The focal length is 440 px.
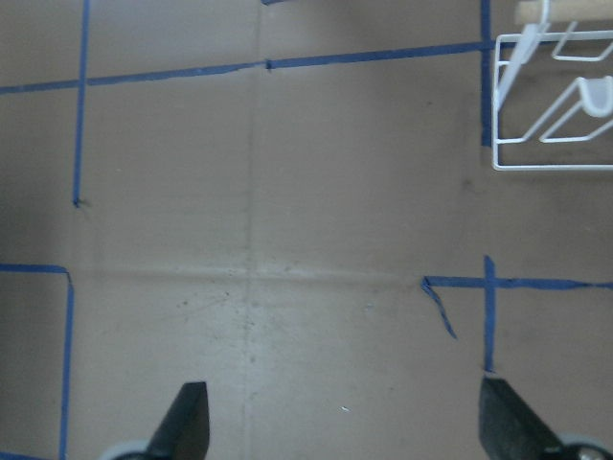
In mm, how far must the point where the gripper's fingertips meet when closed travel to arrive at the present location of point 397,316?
306

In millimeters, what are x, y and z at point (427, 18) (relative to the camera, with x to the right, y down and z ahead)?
(123, -221, 469)

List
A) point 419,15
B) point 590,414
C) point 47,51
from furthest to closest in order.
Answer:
point 47,51
point 419,15
point 590,414

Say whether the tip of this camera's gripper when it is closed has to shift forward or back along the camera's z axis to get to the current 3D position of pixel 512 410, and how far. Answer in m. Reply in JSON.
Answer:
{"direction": "back", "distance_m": 0.036}

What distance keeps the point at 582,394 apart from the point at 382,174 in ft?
0.920

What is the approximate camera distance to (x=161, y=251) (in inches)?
20.65

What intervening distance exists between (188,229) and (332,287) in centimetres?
18.4

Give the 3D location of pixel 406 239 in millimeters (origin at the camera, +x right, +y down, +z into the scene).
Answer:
(98, 12, 457)

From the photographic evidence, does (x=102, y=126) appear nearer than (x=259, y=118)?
No

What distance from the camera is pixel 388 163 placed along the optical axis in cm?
46.8

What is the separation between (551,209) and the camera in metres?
0.426

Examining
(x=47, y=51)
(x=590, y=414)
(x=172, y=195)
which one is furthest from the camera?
(x=47, y=51)

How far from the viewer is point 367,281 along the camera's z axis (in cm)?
46.4

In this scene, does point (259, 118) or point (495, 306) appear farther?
point (259, 118)

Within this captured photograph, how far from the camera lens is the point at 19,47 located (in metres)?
0.601

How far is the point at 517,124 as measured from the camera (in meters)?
0.439

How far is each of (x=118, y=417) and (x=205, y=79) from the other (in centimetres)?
41.5

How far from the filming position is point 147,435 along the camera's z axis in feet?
1.681

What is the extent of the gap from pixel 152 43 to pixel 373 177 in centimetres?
32.5

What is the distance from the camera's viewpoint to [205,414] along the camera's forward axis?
143 mm

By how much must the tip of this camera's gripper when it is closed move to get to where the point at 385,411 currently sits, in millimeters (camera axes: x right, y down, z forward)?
(64, 127, 290)

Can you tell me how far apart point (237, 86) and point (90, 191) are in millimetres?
227

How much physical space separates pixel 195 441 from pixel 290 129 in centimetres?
40.5

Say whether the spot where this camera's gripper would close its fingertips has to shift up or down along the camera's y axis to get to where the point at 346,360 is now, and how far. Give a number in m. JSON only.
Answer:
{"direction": "down", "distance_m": 0.079}

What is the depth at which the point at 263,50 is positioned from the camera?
0.511m

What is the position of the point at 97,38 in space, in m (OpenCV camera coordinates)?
(-0.277, -0.243, 0.570)

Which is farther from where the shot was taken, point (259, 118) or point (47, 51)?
point (47, 51)
